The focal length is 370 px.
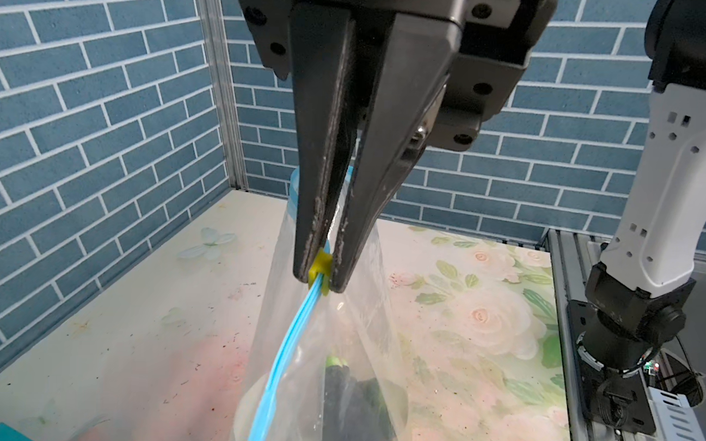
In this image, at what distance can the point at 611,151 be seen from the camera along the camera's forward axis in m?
0.684

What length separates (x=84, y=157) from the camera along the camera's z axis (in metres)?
0.563

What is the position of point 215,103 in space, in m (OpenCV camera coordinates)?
(-0.321, -0.247, 0.850)

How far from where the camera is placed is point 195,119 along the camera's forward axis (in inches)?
31.08

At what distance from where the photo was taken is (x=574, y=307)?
1.900 feet

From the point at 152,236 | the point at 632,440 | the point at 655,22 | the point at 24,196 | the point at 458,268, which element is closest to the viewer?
the point at 655,22

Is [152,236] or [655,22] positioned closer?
[655,22]

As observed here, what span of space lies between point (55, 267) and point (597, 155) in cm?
92.1

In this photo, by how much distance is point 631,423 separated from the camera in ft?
1.390

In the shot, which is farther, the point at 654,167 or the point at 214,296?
the point at 214,296

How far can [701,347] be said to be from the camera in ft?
1.753

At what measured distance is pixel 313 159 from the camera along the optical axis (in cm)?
10.6

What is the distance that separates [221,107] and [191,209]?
0.760 ft

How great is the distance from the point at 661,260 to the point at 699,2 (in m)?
0.203

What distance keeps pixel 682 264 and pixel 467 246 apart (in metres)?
0.351

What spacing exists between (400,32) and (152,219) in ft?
2.427

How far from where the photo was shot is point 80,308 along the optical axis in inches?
22.34

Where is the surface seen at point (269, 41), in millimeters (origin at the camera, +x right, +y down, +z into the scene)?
(-29, -55, 126)

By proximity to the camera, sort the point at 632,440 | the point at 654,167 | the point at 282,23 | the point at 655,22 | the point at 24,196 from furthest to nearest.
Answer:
the point at 24,196 > the point at 632,440 > the point at 654,167 > the point at 655,22 > the point at 282,23

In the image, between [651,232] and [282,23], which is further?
[651,232]

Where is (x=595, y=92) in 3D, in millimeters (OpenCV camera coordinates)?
(389, -189, 653)

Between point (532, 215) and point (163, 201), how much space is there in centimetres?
75.3

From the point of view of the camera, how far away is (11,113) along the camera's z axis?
462mm
